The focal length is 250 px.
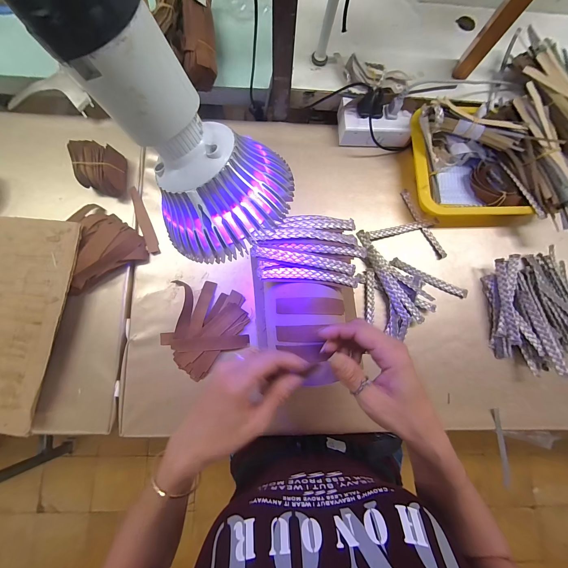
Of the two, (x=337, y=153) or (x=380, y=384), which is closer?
(x=380, y=384)

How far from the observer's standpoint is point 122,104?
9.8 cm

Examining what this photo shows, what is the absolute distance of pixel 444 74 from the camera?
0.446 metres

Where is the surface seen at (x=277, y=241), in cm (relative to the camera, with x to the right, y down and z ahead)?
(-0.7, -5.0, 30.3)

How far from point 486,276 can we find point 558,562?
53.88 inches

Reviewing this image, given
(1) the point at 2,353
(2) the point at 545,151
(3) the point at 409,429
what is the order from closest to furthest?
1. (3) the point at 409,429
2. (1) the point at 2,353
3. (2) the point at 545,151

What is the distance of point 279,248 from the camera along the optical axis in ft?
1.002

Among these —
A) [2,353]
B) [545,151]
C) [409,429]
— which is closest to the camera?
[409,429]

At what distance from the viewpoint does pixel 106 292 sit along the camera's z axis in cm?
41.0

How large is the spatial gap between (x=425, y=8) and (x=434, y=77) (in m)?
0.150

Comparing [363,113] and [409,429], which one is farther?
[363,113]

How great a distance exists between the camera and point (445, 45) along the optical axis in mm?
462

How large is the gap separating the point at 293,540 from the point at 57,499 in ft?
4.056

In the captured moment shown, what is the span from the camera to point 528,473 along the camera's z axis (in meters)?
1.031

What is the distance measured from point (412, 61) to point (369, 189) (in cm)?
24.3

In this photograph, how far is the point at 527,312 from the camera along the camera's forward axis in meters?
0.393

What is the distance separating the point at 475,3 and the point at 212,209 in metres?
0.697

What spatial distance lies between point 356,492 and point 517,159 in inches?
21.65

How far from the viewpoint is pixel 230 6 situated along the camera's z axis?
45.1 centimetres

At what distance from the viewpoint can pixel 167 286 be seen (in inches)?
16.09

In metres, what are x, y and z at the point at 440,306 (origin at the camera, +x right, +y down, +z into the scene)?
(0.255, 0.037, 0.417)

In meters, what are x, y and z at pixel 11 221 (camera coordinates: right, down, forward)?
(-0.416, -0.095, 0.389)
